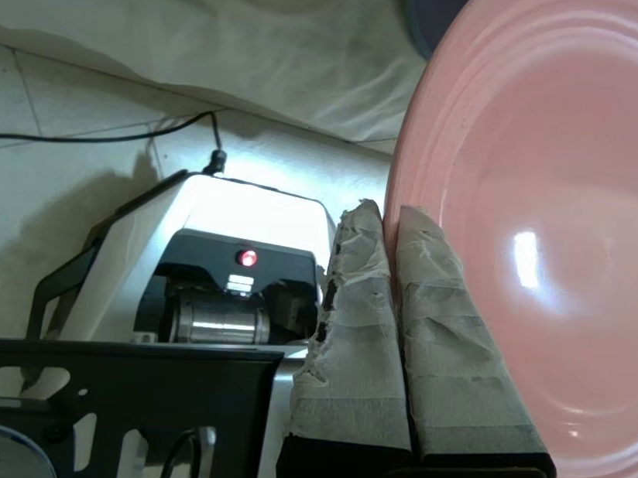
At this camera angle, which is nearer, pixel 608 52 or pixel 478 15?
pixel 478 15

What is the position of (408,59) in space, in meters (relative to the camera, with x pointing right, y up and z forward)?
(0.122, 0.244, 0.686)

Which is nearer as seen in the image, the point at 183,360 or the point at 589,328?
the point at 589,328

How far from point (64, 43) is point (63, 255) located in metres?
0.372

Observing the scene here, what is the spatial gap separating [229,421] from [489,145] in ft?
0.739

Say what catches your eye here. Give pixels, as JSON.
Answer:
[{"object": "black cable", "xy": [29, 138]}]

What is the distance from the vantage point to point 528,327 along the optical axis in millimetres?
171

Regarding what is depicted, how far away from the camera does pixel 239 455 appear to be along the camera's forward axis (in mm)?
307

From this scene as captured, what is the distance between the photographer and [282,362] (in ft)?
1.060

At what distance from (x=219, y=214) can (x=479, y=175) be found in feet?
2.272

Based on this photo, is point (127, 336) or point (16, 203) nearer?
point (127, 336)

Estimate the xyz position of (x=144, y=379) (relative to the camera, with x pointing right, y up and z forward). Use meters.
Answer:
(-0.096, -0.078, 0.283)

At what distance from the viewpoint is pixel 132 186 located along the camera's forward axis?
3.255 ft

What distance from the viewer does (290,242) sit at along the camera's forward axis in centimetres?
88.8

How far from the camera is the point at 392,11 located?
653 millimetres

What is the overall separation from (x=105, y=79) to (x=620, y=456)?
3.267ft

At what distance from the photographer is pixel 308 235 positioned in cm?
90.6

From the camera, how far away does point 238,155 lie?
105.3cm
